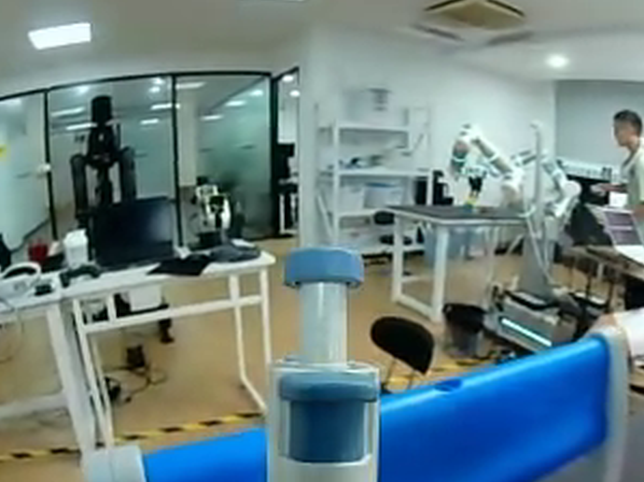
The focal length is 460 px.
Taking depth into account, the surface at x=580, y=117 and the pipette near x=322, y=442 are 6.56 m apart.
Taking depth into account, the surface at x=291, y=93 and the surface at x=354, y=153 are 1.41 m apart.
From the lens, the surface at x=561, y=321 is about 2.31 m away.
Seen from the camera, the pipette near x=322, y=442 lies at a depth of 0.08 m.
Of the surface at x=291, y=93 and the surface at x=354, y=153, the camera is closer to the surface at x=354, y=153.
